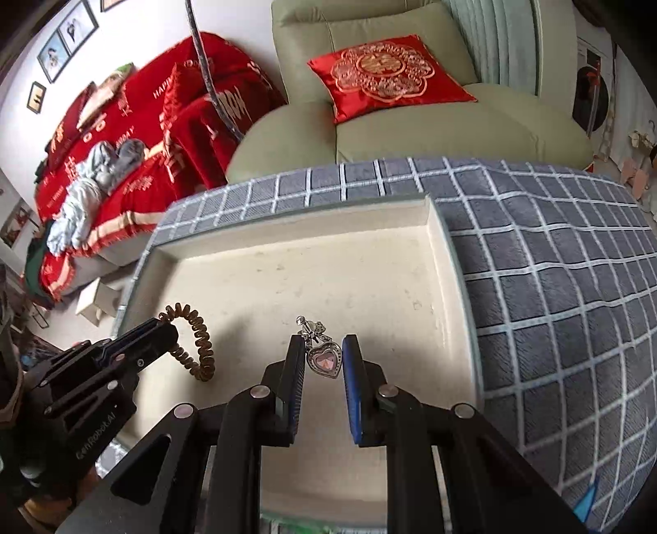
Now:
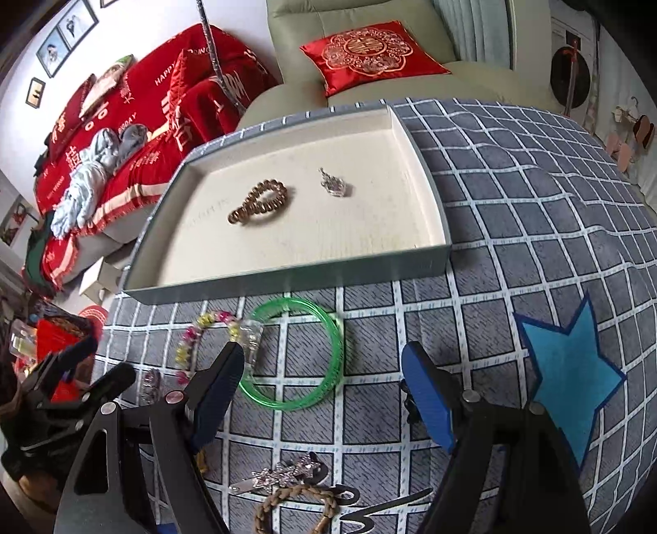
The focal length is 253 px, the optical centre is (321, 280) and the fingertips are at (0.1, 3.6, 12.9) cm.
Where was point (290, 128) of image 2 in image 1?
[282, 219]
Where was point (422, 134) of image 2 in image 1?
[469, 240]
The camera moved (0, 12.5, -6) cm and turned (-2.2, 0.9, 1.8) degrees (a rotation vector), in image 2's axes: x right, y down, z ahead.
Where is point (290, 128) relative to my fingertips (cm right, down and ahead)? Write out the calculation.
In image 1: (282, 219)
Lens distortion: too large to triangulate
Estimated depth ≈ 26.5 cm
Right of the camera ≈ -3.8 cm
Down from the camera ≈ -18.4 cm
Offset = (right, down, depth) − fingertips = (-3.8, -18.4, 26.5) − (0.1, 3.6, 12.9) = (-3.9, -22.0, 13.6) cm
Between the fingers? no
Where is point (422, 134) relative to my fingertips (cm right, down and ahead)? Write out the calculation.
In image 1: (469, 240)
Lens distortion: too large to triangulate
Estimated depth ≈ 24.0 cm
Right of the camera ≈ 11.7 cm
Down from the camera ≈ -16.8 cm
Offset = (right, down, depth) − fingertips = (11.7, -16.8, 24.0) − (0.1, 3.6, 12.9) = (11.6, -20.4, 11.1) cm
Between the fingers? no
